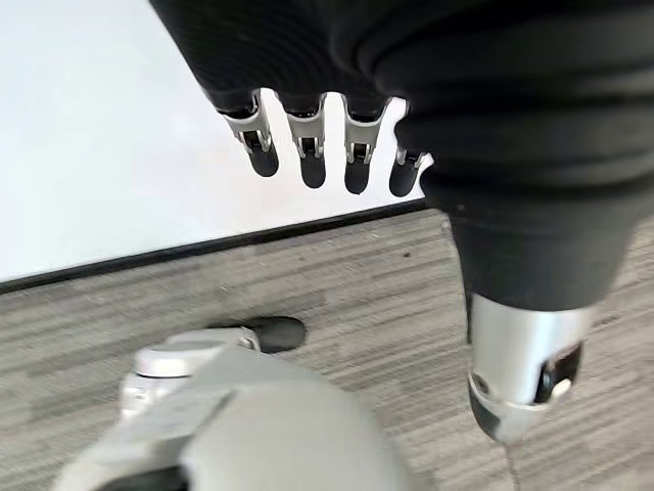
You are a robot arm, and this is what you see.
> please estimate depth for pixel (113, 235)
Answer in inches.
It's roughly 19.9in from the lens.
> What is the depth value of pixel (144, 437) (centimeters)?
Roughly 11.4cm.
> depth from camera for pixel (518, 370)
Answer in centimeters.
Approximately 8.0cm.
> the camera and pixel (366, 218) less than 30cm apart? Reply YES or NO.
NO
